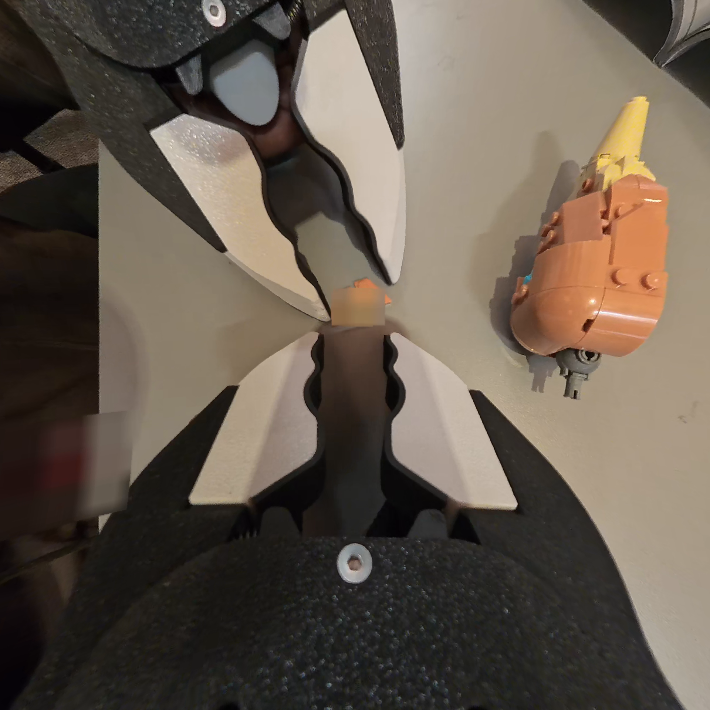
If I'm looking through this camera, how far away is pixel (319, 345)?
A) 12 cm
B) 6 cm
A
Pixel (554, 191) or pixel (614, 154), which one's closer?
A) pixel (554, 191)
B) pixel (614, 154)
B
What's the z-distance of pixel (22, 62) from the camera?
A) 8 cm
B) 17 cm
B
distance camera pixel (681, 17)
A) 7 cm
B) 14 cm
B
Is pixel (59, 357) out past 40 cm from the camera?
A) Yes
B) No
B
Pixel (614, 154) to pixel (554, 191), how far?
A) 6 cm
B) 9 cm
C) 4 cm
D) 2 cm
C
